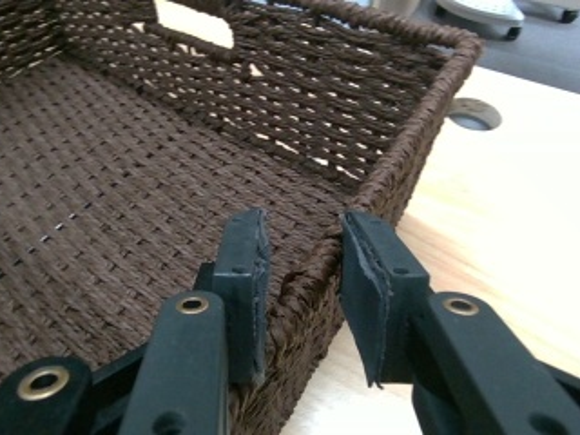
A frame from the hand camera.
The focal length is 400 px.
Q1. From where the camera stands, is the spot at [341, 154] or the spot at [158, 280] closer?
A1. spot at [158, 280]

Q2. Work out how far the spot at [158, 280] is from the spot at [247, 307]. (in millimeters)
A2. 166

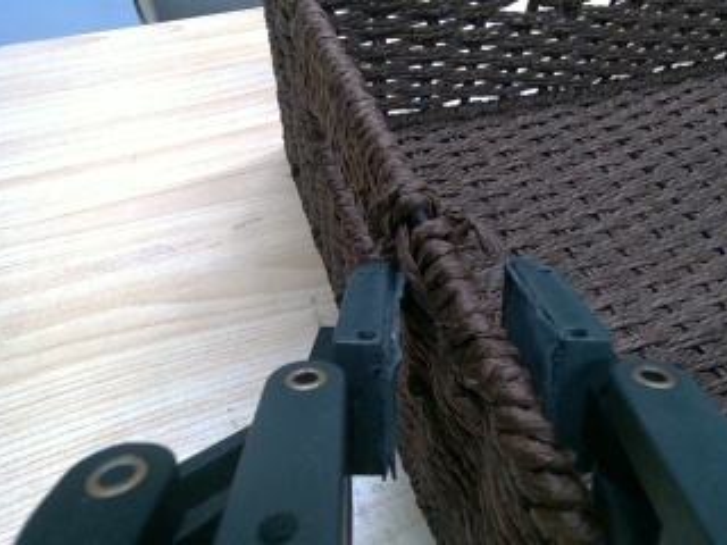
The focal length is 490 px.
Q3. From where the camera stands, is the spot at [541, 439] or the spot at [582, 148] closer?
A3. spot at [541, 439]

Q4. Work out how far the spot at [348, 212] is from the spot at [360, 164]. (in millimeters)
A4. 37

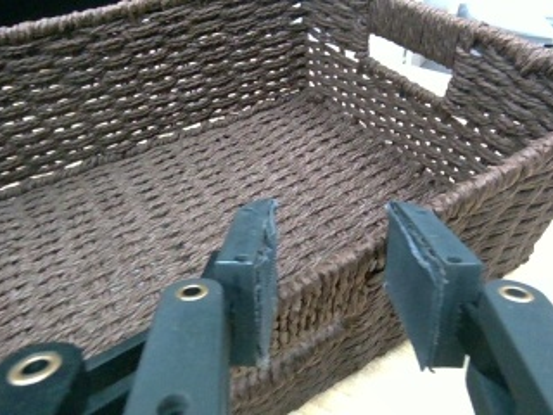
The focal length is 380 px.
Q5. From where the camera stands, is the spot at [536, 75] or the spot at [2, 90] closer?
A5. spot at [536, 75]

Q6. Work out how far the spot at [171, 336] is from the spot at [16, 70]. (in millimeters)
A6. 304

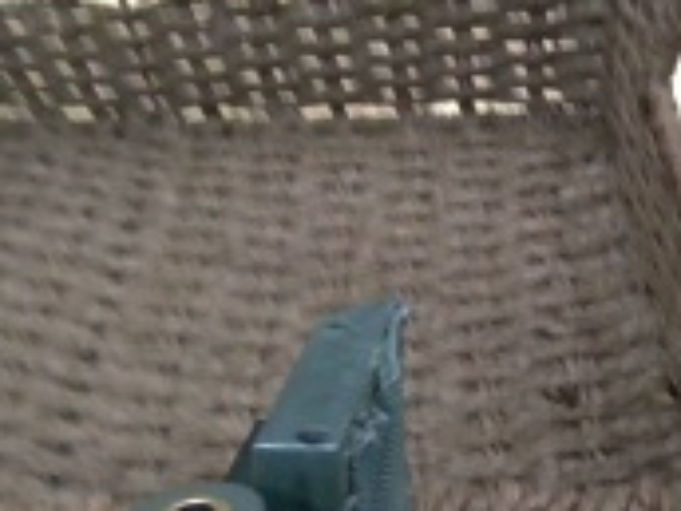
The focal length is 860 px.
Q7. From where the camera stands, is the spot at [560, 196] or the spot at [560, 398] closer?
A7. spot at [560, 398]

Q8. Work out how far the spot at [587, 449] is from the spot at [643, 370]. (in millimeters)
A8. 34

